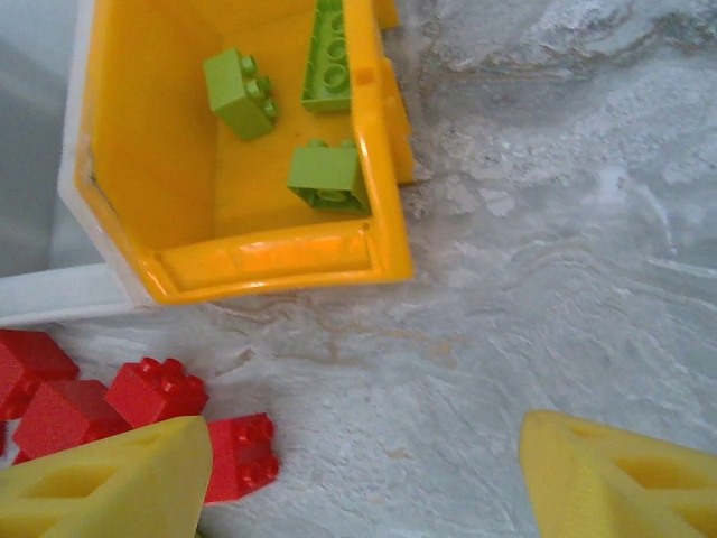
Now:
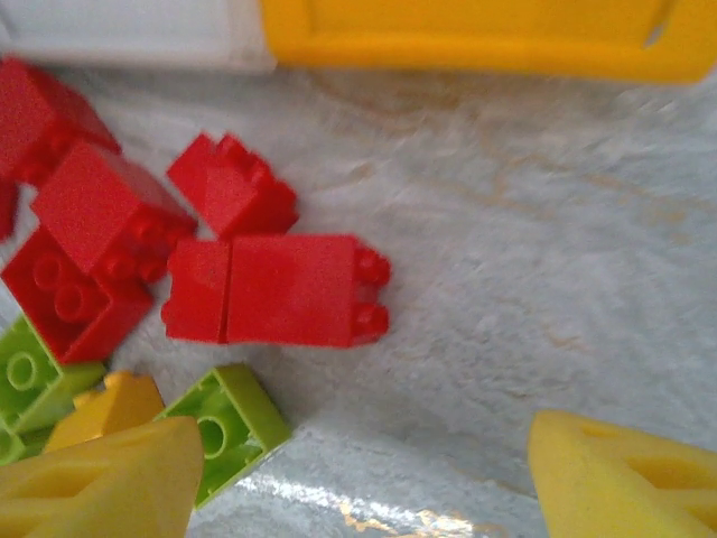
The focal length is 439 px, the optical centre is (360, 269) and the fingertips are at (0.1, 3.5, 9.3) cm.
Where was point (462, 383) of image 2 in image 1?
[337, 499]
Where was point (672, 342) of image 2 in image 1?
[461, 438]
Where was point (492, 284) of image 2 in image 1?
[343, 420]
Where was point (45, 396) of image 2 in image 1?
out of view
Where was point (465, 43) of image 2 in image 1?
[270, 282]
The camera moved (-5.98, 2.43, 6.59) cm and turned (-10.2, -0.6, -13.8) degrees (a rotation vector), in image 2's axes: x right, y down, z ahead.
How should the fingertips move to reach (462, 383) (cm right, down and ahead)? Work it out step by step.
In image 1: (337, 499)
Lens distortion: small
With the camera's turn undone = (337, 499) rotated by (10.2, 0.6, 13.8) degrees = (302, 397)
Disparity in x = 302 - 462 = -160 px
Pixels from centre = 302 - 360 = -58 px
Depth = (focal length * move right - pixels from centre * move ahead) / disparity = (439 * (-5.98) - (-58) * 6.59) / (-160) = (-2625.22 - (-382.22)) / (-160) = -2243 / (-160) = 14.0 cm
Right of the camera = (x - centre x) * depth / focal length = (462 - 360) * 14.0 / 439 = 3.3 cm
Down from the camera = (y - centre y) * depth / focal length = (383 - 269) * 14.0 / 439 = 3.6 cm
From the fingertips = (right, down, depth) - fingertips = (3.3, 3.6, 14.0) - (0.1, 3.5, 9.3) = (3.2, 0.1, 4.7) cm
Would closing now pinch that exact spot? no
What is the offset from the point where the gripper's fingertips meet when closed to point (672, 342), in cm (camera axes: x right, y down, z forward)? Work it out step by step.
In image 1: (461, 438)
Lens distortion: small
With the camera's turn undone = (461, 438) rotated by (10.2, 0.6, 13.8) degrees = (428, 372)
Disparity in x = 428 - 672 = -244 px
Pixels from centre = 428 - 360 = 68 px
Depth = (focal length * move right - pixels from centre * move ahead) / disparity = (439 * (-5.98) - 68 * 6.59) / (-244) = (-2625.22 - 448.12) / (-244) = -3073.34 / (-244) = 12.6 cm
Right of the camera = (x - centre x) * depth / focal length = (672 - 360) * 12.6 / 439 = 9.0 cm
Down from the camera = (y - centre y) * depth / focal length = (342 - 269) * 12.6 / 439 = 2.1 cm
From the fingertips = (right, down, depth) - fingertips = (9.0, 2.1, 12.6) - (0.1, 3.5, 9.3) = (8.9, -1.4, 3.3) cm
Would closing now pinch that exact spot? no
